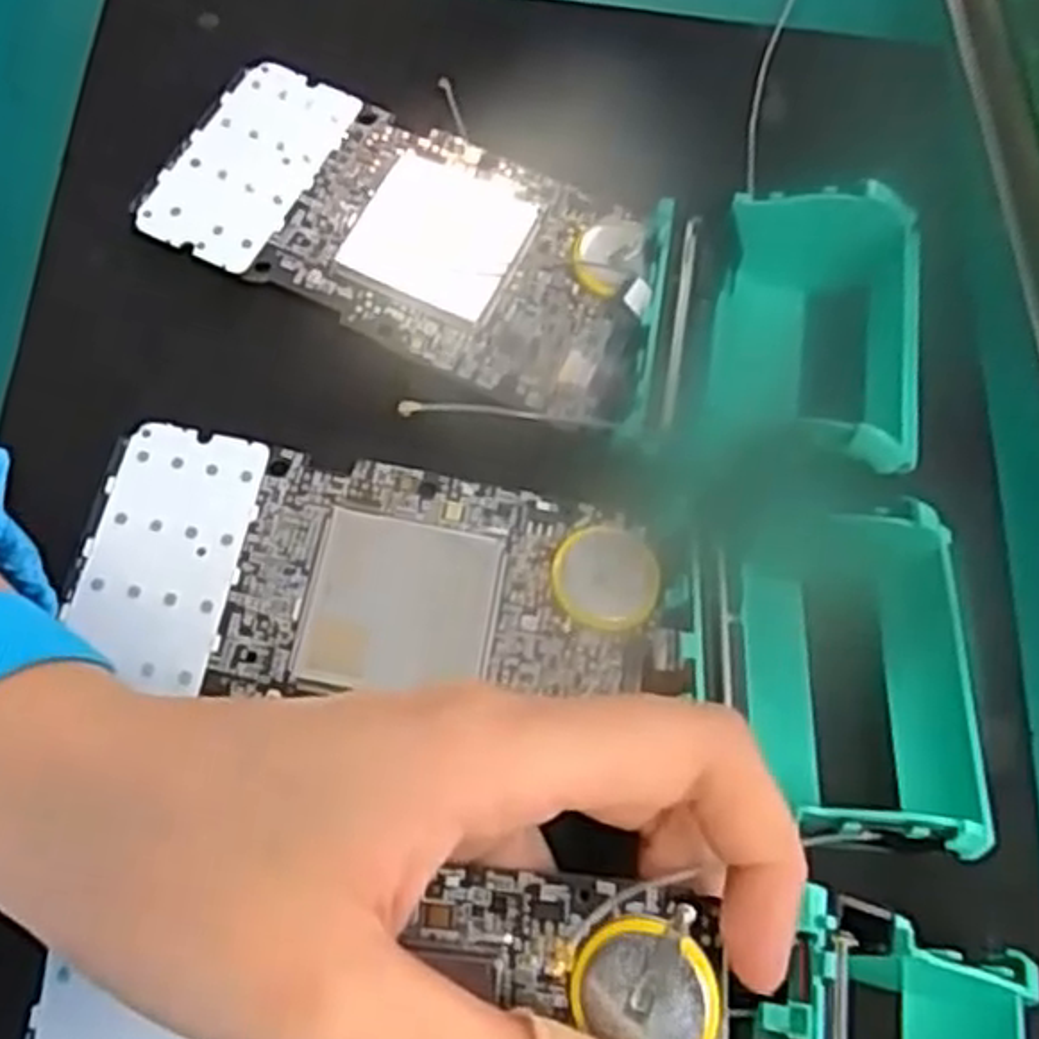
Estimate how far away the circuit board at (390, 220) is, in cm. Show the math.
Edge pixels: (178, 147), (637, 359)
True span ~ 13.0 cm
Span in the image = sqrt((637 - 178)**2 + (359 - 147)**2) = 506 px
Focal length ~ 1100 px
Depth = focal length * true span / span in the image = 1100 * 13.0 / 506 = 28.3 cm
